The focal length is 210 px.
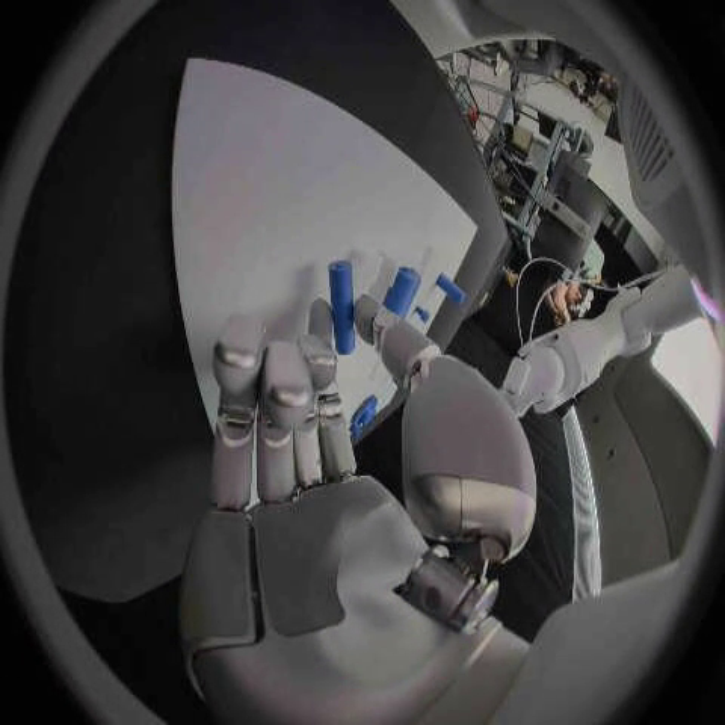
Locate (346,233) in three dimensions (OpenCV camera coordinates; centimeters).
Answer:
(-0.7, -6.9, 12.8)

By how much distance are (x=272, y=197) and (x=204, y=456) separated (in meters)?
0.180

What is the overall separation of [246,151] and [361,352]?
0.197 metres

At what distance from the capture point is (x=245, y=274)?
9.6cm

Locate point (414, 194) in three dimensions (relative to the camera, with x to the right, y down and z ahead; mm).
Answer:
(49, -113, 146)

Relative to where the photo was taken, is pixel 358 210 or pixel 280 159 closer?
pixel 280 159

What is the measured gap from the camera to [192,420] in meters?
0.120

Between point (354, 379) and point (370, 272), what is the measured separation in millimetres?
132

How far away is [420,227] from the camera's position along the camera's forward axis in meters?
0.178

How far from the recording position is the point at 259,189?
0.250 ft

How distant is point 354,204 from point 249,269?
0.239ft

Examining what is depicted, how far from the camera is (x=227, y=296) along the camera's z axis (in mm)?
95

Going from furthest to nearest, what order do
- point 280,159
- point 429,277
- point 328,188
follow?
1. point 429,277
2. point 328,188
3. point 280,159

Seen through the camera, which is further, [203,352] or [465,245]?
[465,245]

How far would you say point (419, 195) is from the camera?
5.92 inches

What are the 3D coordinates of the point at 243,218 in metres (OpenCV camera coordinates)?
(-0.054, -0.055, 0.079)

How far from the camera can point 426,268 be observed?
23.1cm

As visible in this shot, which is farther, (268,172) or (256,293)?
(256,293)

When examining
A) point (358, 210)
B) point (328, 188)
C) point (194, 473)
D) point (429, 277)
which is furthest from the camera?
point (429, 277)

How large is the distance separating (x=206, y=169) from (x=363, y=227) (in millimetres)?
104

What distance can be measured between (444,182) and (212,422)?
272 millimetres

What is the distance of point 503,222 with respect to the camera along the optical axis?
40.0 centimetres

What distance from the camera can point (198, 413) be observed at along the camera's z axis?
0.396 feet
